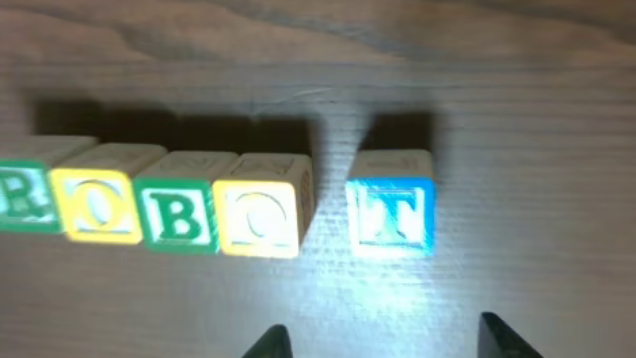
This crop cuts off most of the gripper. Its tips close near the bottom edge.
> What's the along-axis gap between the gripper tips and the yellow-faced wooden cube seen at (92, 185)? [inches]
3 inches
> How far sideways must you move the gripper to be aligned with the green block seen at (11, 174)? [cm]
Left: 13 centimeters
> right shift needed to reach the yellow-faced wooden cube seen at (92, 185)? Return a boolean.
False
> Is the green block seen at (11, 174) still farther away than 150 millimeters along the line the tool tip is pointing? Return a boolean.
False
